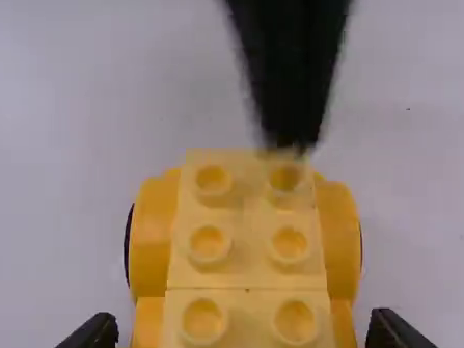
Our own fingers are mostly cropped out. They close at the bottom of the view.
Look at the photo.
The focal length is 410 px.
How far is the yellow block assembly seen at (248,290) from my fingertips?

About 0.024 m.

